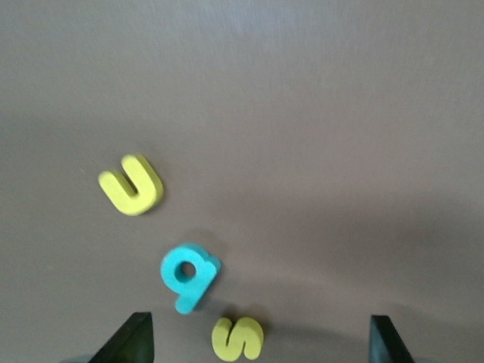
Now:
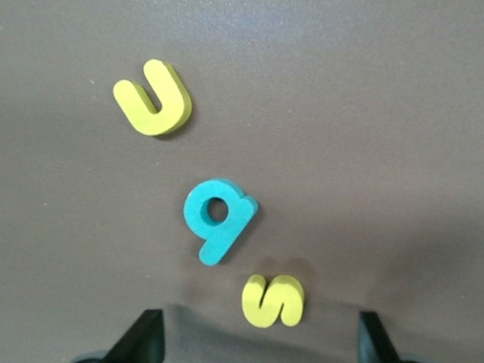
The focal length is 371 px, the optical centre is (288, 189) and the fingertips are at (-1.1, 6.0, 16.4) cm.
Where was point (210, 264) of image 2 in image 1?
[184, 312]
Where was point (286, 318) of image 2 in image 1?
[248, 353]
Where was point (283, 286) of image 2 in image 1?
[243, 328]
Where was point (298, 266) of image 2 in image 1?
[257, 310]
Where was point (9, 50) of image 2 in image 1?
[13, 145]
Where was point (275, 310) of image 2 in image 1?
[239, 347]
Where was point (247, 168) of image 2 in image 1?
[211, 234]
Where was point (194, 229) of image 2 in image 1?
[169, 286]
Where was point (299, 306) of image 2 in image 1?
[258, 343]
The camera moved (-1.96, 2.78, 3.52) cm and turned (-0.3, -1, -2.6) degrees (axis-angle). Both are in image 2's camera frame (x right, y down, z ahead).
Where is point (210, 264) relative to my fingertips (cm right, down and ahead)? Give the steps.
In image 1: (184, 312)
Lens distortion: small
Corrected for the turn = (184, 312) rotated by (0.3, 1, 2.6) degrees = (186, 305)
Shift in y = 305 - 264 = 41 px
Pixels from centre = 305 - 189 = 116 px
Depth = (focal length × move down - pixels from centre × move ahead) / shift = (371 × 2.78 - 116 × 3.52) / 41 = (1031.38 - 408.32) / 41 = 623.06 / 41 = 15.2 cm
Right of the camera = (x - centre x) × depth / focal length = (210 - 288) × 15.2 / 371 = -3.2 cm
Down from the camera = (y - centre y) × depth / focal length = (264 - 189) × 15.2 / 371 = 3.1 cm
Offset = (right, down, depth) - fingertips = (-3.2, 3.1, 15.2) - (-1.1, 6.0, 16.4) = (-2.1, -2.9, -1.2) cm
If I closed now, would that point be between the fingertips? no
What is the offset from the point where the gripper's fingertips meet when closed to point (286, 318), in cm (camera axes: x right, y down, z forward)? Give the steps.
In image 1: (248, 353)
Lens distortion: small
Corrected for the turn = (248, 353) rotated by (0.3, 1, 2.6) degrees = (247, 349)
Shift in x = 247 - 286 = -39 px
Pixels from centre = 247 - 288 = -41 px
Depth = (focal length × move right - pixels from centre × move ahead) / shift = (371 × (-1.96) - (-41) × 3.52) / (-39) = (-727.16 - (-144.32)) / (-39) = -582.84 / (-39) = 14.9 cm
Right of the camera = (x - centre x) × depth / focal length = (286 - 288) × 14.9 / 371 = -0.1 cm
Down from the camera = (y - centre y) × depth / focal length = (318 - 189) × 14.9 / 371 = 5.2 cm
Offset = (right, down, depth) - fingertips = (-0.1, 5.2, 14.9) - (-1.1, 6.0, 16.4) = (1.0, -0.8, -1.5) cm
If I closed now, would that point be between the fingertips? yes
